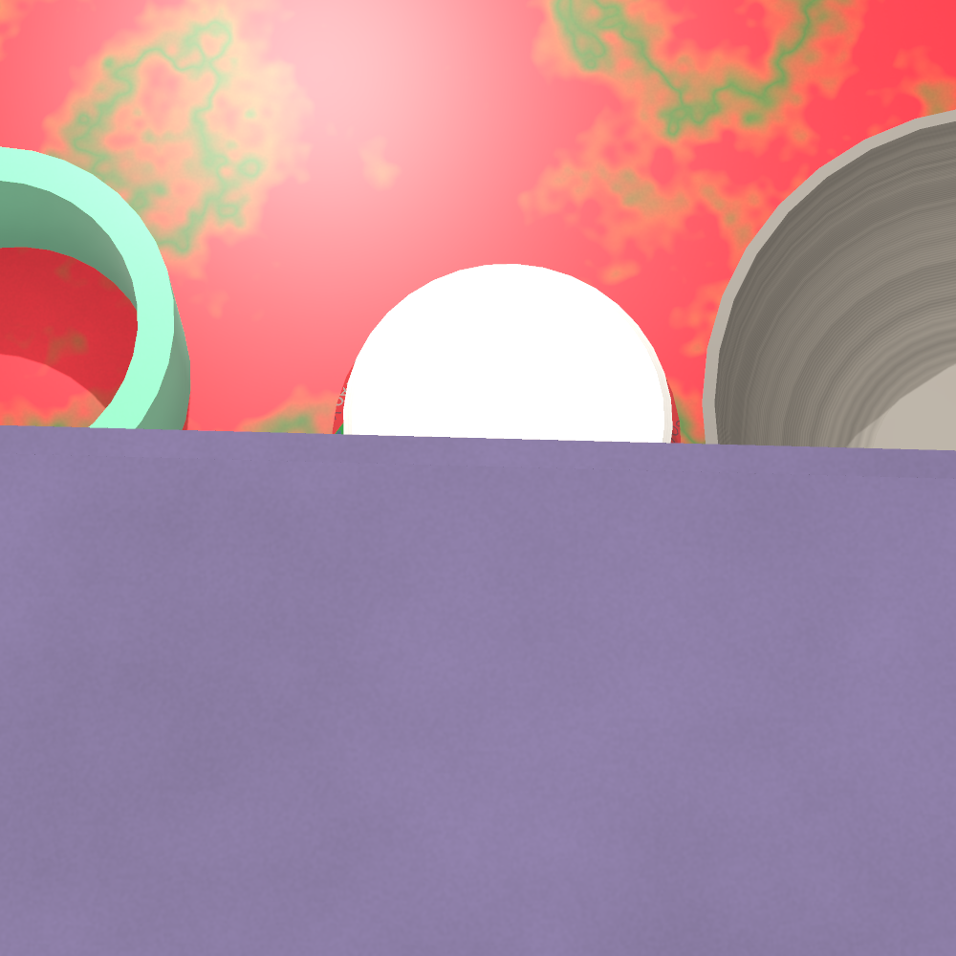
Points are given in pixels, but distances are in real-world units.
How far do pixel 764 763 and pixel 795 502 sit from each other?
0.036 m

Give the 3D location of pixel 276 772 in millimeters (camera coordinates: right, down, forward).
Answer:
(-27, 39, 393)

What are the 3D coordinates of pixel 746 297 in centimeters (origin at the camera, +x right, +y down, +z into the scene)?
(6.7, -4.5, 73.9)

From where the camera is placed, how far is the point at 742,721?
0.395 m

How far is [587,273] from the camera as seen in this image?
0.794 m

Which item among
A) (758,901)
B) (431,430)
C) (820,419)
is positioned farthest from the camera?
(820,419)

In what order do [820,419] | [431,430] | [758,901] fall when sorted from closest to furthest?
[758,901]
[431,430]
[820,419]

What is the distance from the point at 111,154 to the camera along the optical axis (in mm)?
803

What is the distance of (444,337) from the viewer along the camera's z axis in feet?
2.240

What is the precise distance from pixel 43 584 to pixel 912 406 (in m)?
0.419

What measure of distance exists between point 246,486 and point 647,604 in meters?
0.057

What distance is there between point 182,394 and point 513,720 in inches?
15.20

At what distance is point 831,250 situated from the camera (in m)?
0.762

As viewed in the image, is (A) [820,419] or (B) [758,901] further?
(A) [820,419]

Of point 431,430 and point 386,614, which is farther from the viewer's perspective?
point 431,430

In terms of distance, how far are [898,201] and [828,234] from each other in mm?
21

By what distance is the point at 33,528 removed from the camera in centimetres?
40.2

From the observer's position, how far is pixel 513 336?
0.683 metres

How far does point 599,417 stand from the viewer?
0.678 meters

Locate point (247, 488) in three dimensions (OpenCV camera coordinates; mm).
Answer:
(-31, 1, 403)

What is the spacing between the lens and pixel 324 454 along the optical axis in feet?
1.328

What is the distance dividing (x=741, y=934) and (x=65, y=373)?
432 millimetres
